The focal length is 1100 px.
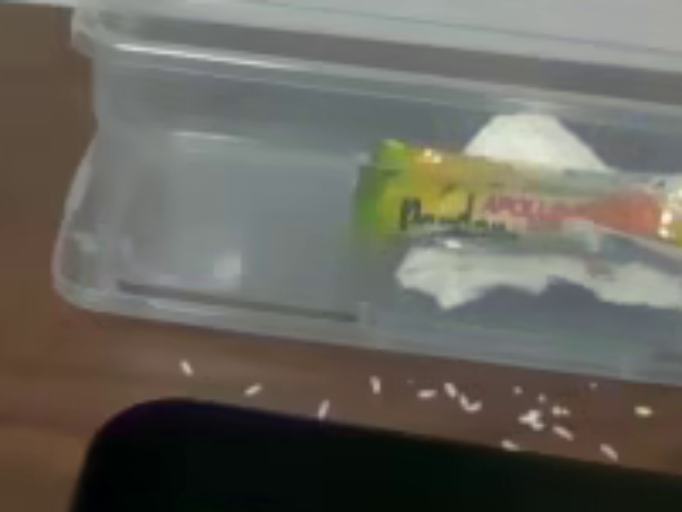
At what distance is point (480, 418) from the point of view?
374 millimetres

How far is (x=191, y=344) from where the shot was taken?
0.381m

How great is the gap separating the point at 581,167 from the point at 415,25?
7.67 inches

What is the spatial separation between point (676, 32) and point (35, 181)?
36.5cm

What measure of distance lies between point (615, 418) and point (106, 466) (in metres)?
0.183

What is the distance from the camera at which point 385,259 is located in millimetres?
414

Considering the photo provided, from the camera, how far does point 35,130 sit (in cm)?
48.0

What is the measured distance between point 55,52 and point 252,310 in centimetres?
22.3

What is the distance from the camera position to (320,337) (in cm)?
39.2

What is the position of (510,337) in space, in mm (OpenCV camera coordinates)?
(59, 28, 405)

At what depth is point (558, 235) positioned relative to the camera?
413 mm

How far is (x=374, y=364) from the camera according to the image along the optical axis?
387 millimetres

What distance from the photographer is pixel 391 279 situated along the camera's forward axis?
0.412m

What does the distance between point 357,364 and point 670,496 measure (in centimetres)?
11.6

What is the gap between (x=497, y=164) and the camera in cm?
43.0

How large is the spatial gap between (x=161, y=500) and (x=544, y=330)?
0.169 m

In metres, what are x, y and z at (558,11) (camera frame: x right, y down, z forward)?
(0.116, -0.133, 0.609)

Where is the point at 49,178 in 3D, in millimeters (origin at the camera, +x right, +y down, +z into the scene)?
(-123, -33, 451)
